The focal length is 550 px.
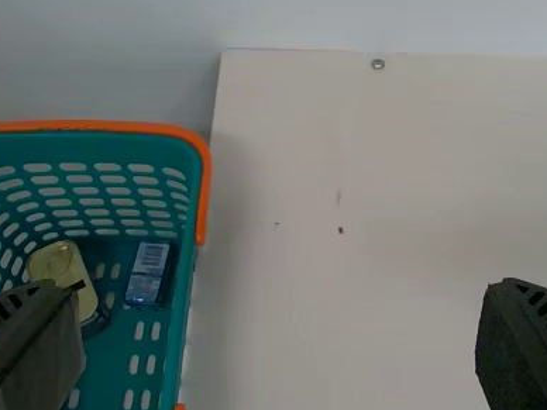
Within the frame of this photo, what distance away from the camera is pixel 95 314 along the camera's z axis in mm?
590

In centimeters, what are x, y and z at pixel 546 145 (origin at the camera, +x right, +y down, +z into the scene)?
(27.2, -5.9, 53.1)

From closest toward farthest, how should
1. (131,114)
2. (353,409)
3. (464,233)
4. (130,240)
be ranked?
(353,409)
(464,233)
(130,240)
(131,114)

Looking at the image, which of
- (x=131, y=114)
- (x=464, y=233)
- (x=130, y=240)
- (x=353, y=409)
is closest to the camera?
(x=353, y=409)

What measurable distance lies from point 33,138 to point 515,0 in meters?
0.482

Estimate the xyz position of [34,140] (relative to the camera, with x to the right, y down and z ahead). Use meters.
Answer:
(-0.218, -0.059, 0.528)

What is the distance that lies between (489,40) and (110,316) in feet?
1.678

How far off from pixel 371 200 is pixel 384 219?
2.2 cm

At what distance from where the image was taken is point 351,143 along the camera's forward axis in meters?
0.546

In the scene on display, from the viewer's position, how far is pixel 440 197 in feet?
1.661

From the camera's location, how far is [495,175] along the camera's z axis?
51.6 cm

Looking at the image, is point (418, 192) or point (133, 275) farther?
point (133, 275)

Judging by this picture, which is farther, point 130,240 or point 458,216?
point 130,240

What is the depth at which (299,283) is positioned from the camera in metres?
0.470

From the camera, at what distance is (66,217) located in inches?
24.44

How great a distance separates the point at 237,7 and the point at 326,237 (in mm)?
259

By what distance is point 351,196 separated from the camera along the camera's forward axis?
1.683ft

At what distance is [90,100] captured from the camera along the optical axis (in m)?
0.708

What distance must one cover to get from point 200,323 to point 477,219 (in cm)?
26.4

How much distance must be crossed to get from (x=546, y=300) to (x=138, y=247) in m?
0.576

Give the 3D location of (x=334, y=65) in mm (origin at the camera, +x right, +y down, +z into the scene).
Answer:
(67, -150, 601)

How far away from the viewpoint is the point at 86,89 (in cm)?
69.0

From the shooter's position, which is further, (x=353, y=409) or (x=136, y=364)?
(x=136, y=364)
